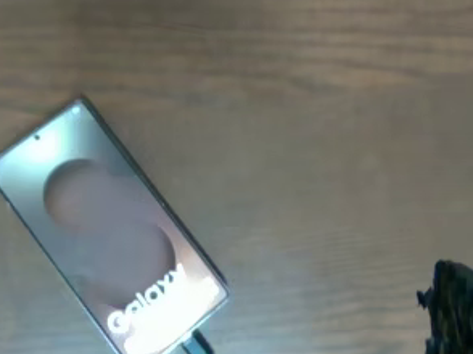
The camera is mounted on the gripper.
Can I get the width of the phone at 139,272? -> 3.1 inches
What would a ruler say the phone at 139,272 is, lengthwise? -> 6.4 inches
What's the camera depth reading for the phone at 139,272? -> 13.1 inches
